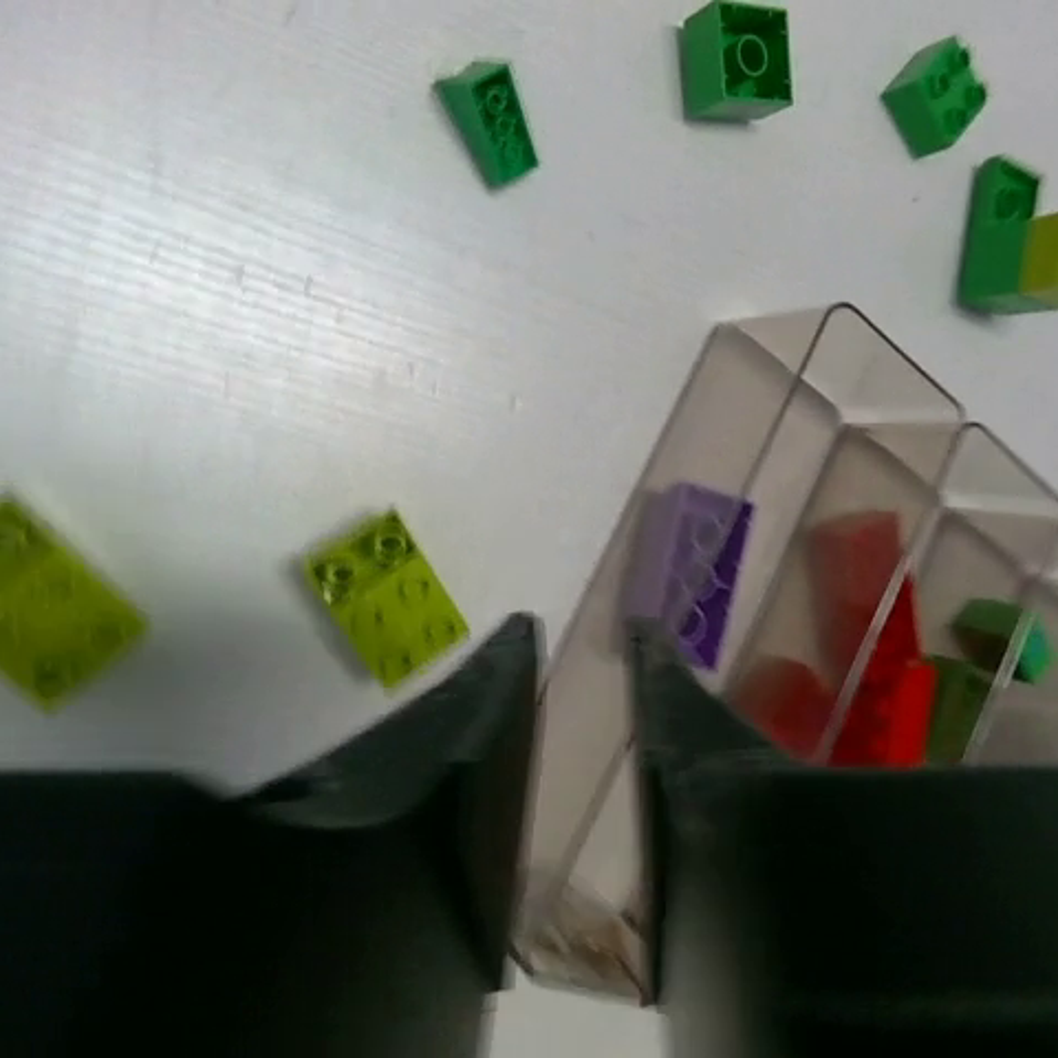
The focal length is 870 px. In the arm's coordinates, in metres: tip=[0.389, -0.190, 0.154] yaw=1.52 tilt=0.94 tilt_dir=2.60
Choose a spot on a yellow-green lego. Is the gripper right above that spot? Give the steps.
Yellow-green lego: at (382, 594)
Going straight down, the gripper lands at: (369, 562)
Offset right in the image ≈ 0.003 m
Offset up in the image ≈ -0.009 m
Image right, in the arm's axes = (cos(yaw), sin(yaw)) = (cos(1.52), sin(1.52)) = (0.051, 0.999)
Image up, in the arm's axes = (-sin(yaw), cos(yaw)) = (-0.999, 0.051)
Move = offset right × image right + offset up × image up = 0.003 × (0.051, 0.999) + (-0.009) × (-0.999, 0.051) = (0.009, 0.003) m
New position = tip + move = (0.389, -0.190) + (0.009, 0.003) = (0.398, -0.187) m
Length of the move = √(0.009² + 0.003²) = 0.009 m
Lined up (within 0.02 m)? 0.009 < 0.02, so yes
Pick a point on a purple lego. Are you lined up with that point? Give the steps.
Purple lego: at (677, 589)
Going straight down, the gripper lands at: (369, 562)
Offset right in the image ≈ 0.105 m
Offset up in the image ≈ -0.015 m
Image right, in the arm's axes = (cos(yaw), sin(yaw)) = (cos(1.52), sin(1.52)) = (0.051, 0.999)
Image up, in the arm's axes = (-sin(yaw), cos(yaw)) = (-0.999, 0.051)
Move = offset right × image right + offset up × image up = 0.105 × (0.051, 0.999) + (-0.015) × (-0.999, 0.051) = (0.020, 0.104) m
New position = tip + move = (0.389, -0.190) + (0.020, 0.104) = (0.409, -0.086) m
Length of the move = √(0.020² + 0.104²) = 0.106 m
Lined up (within 0.02 m)? 0.106 ≥ 0.02, so no
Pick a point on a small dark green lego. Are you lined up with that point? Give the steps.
Small dark green lego: at (735, 56)
Going straight down, the gripper lands at: (369, 562)
Offset right in the image ≈ 0.125 m
Offset up in the image ≈ 0.168 m
Image right, in the arm's axes = (cos(yaw), sin(yaw)) = (cos(1.52), sin(1.52)) = (0.051, 0.999)
Image up, in the arm's axes = (-sin(yaw), cos(yaw)) = (-0.999, 0.051)
Move = offset right × image right + offset up × image up = 0.125 × (0.051, 0.999) + 0.168 × (-0.999, 0.051) = (-0.161, 0.133) m
New position = tip + move = (0.389, -0.190) + (-0.161, 0.133) = (0.228, -0.057) m
Length of the move = √((-0.161)² + 0.133²) = 0.209 m
Lined up (within 0.02 m)? 0.209 ≥ 0.02, so no
